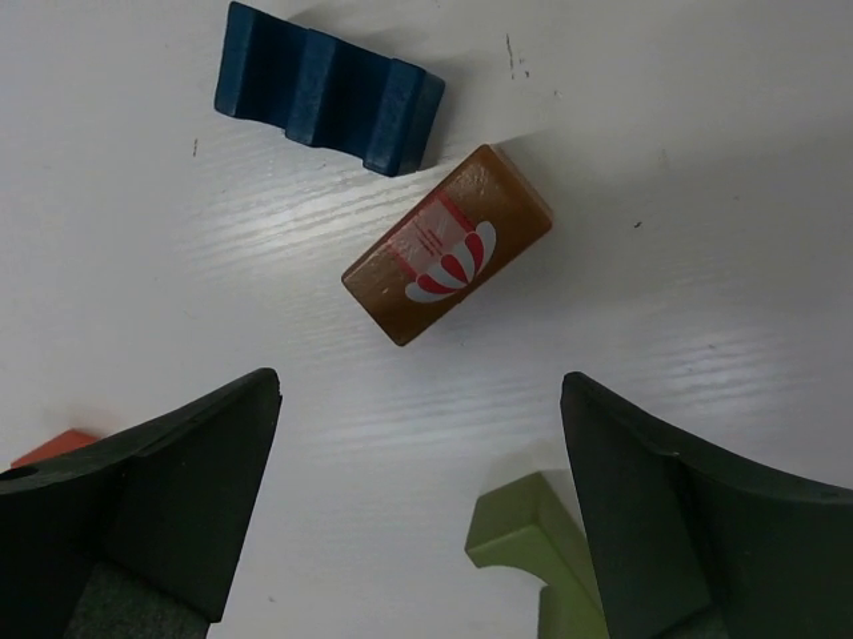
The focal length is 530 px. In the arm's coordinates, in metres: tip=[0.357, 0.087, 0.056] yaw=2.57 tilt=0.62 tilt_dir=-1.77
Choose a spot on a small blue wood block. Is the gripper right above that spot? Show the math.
Small blue wood block: pixel (339, 96)
Going straight down, the gripper lands at: (453, 334)
Error right in the image ≈ -0.029 m
Error up in the image ≈ 0.079 m
Image right, in the arm's axes = (cos(yaw), sin(yaw)) = (cos(2.57), sin(2.57)) = (-0.841, 0.541)
Image up, in the arm's axes = (-sin(yaw), cos(yaw)) = (-0.541, -0.841)
Move = error right × image right + error up × image up = -0.029 × (-0.841, 0.541) + 0.079 × (-0.541, -0.841) = (-0.018, -0.082) m
Goal = tip + move = (0.357, 0.087) + (-0.018, -0.082) = (0.339, 0.005) m
Length of the move = √((-0.018)² + (-0.082)²) = 0.084 m
Lined up (within 0.02 m)? 0.084 ≥ 0.02, so no
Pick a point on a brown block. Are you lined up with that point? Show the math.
Brown block: pixel (484, 213)
Going straight down, the gripper lands at: (453, 334)
Error right in the image ≈ 0.015 m
Error up in the image ≈ 0.047 m
Image right, in the arm's axes = (cos(yaw), sin(yaw)) = (cos(2.57), sin(2.57)) = (-0.841, 0.541)
Image up, in the arm's axes = (-sin(yaw), cos(yaw)) = (-0.541, -0.841)
Move = error right × image right + error up × image up = 0.015 × (-0.841, 0.541) + 0.047 × (-0.541, -0.841) = (-0.038, -0.031) m
Goal = tip + move = (0.357, 0.087) + (-0.038, -0.031) = (0.319, 0.056) m
Length of the move = √((-0.038)² + (-0.031)²) = 0.049 m
Lined up (within 0.02 m)? 0.049 ≥ 0.02, so no
